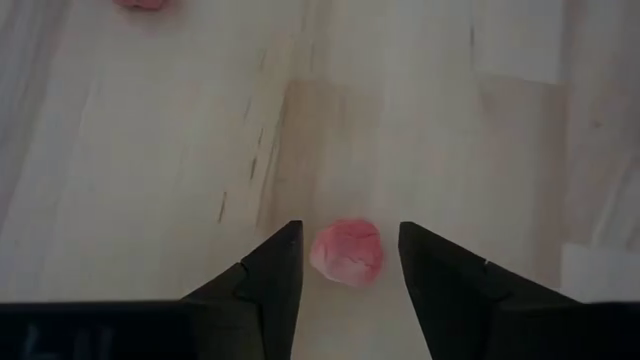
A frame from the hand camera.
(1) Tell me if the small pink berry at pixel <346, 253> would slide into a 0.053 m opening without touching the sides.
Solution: Yes
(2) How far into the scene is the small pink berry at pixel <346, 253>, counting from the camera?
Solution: 13.1 cm
